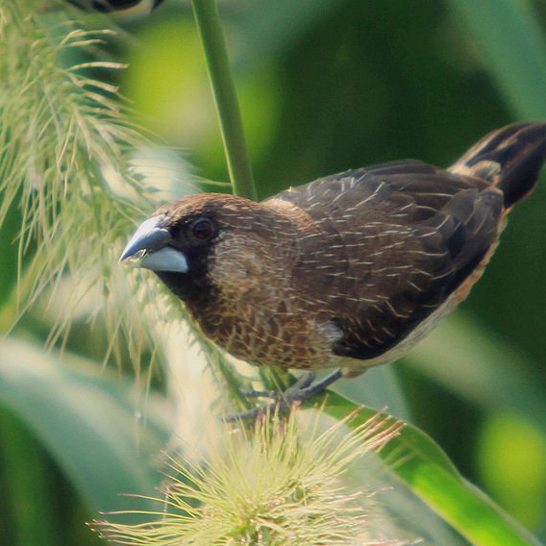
A grasp on the bird at (340, 255) requires a jaw opening of about 0.04 meters.
From the lens, the bird at (340, 255) is about 0.23 meters away.
